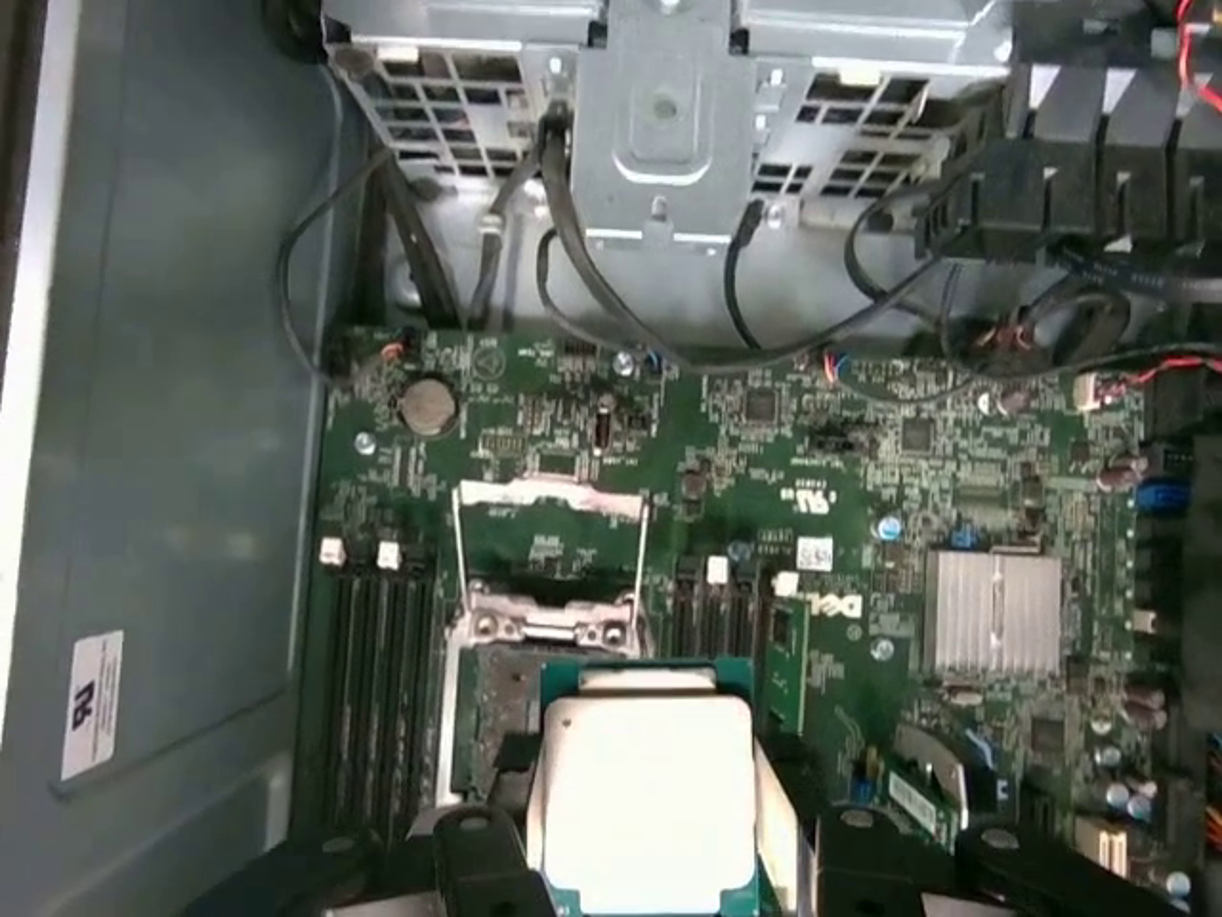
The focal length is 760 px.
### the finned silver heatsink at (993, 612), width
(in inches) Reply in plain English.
The width of the finned silver heatsink at (993, 612) is 1.8 in.

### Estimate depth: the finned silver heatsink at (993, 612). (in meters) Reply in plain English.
The finned silver heatsink at (993, 612) has a depth from the camera of 0.264 m.

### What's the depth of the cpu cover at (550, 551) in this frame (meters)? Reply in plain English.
From where the picture was taken, the cpu cover at (550, 551) is about 0.279 m away.

